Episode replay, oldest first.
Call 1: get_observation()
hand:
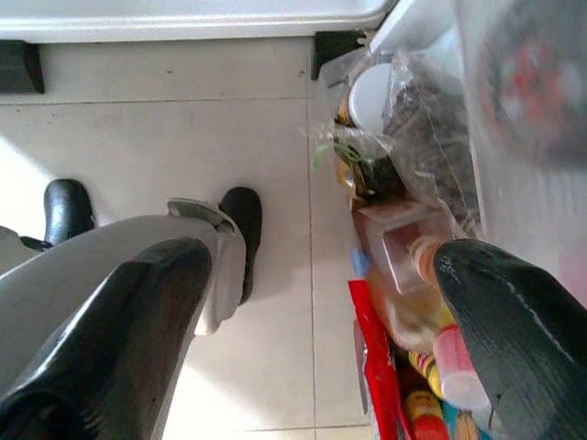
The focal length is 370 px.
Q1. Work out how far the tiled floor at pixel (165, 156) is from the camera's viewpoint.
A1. 60.9 cm.

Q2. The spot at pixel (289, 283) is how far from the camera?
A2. 64.8 cm.

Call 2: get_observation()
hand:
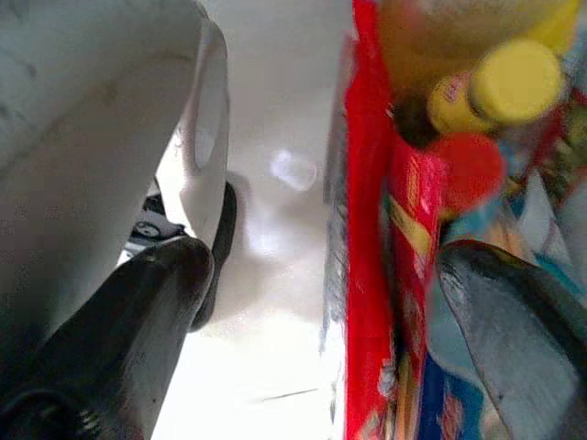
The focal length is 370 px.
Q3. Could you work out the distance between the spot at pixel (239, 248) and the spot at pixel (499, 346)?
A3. 46.2 cm.

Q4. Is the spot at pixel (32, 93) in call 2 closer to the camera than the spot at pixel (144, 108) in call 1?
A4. Yes.

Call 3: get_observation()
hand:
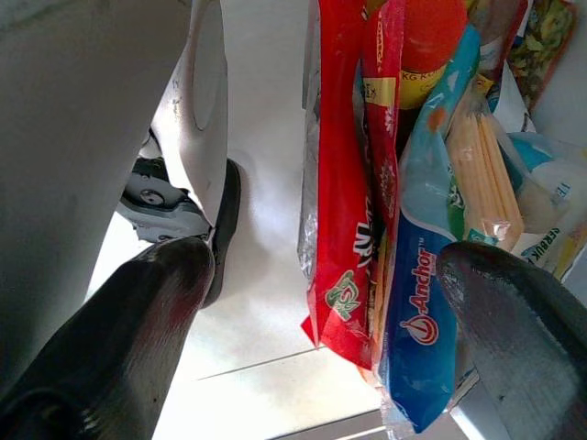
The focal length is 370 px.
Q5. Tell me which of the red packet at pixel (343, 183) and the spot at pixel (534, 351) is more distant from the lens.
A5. The red packet at pixel (343, 183).

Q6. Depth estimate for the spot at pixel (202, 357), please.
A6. 55.4 cm.

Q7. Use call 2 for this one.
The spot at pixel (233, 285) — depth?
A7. 52.1 cm.

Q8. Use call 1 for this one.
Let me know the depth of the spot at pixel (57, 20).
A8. 49.6 cm.

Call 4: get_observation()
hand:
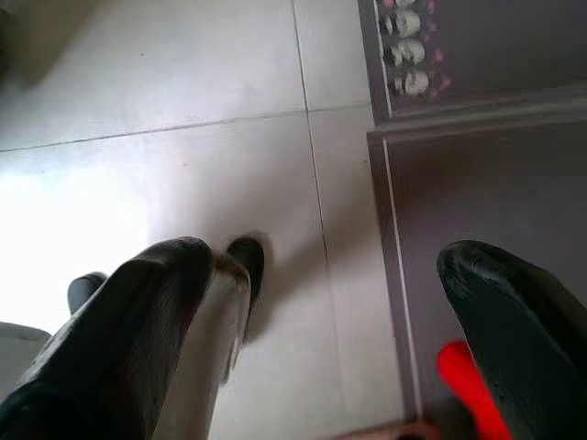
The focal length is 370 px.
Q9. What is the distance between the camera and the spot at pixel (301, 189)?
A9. 65.4 cm.

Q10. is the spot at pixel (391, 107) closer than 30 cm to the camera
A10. No.

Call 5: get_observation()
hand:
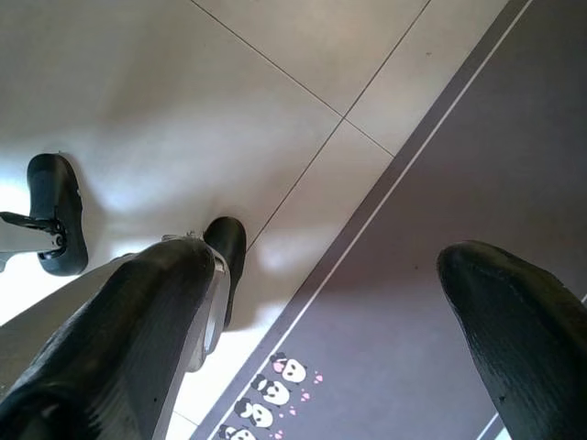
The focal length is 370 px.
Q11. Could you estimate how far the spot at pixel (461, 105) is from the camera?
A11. 60.2 cm.

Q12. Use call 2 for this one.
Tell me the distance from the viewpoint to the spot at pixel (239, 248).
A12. 52.1 cm.

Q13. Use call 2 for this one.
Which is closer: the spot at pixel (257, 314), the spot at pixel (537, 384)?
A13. The spot at pixel (537, 384).

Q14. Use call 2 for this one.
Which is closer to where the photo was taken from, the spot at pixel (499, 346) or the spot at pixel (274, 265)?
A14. The spot at pixel (499, 346).

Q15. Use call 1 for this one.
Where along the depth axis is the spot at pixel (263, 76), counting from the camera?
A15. 59.3 cm.

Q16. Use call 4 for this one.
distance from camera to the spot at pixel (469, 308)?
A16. 8.7 cm.

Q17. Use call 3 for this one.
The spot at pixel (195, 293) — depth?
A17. 9.2 cm.

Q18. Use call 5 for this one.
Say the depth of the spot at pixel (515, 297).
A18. 7.1 cm.

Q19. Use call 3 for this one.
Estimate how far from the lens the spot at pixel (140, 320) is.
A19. 6.4 cm.

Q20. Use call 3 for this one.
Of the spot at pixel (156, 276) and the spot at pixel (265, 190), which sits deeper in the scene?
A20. The spot at pixel (265, 190).

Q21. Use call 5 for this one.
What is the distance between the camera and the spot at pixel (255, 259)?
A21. 61.8 cm.

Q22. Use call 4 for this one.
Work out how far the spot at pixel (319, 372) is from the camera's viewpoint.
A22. 66.9 cm.

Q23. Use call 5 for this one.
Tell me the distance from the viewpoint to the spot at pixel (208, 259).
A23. 9.9 cm.

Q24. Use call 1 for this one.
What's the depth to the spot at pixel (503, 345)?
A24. 7.3 cm.

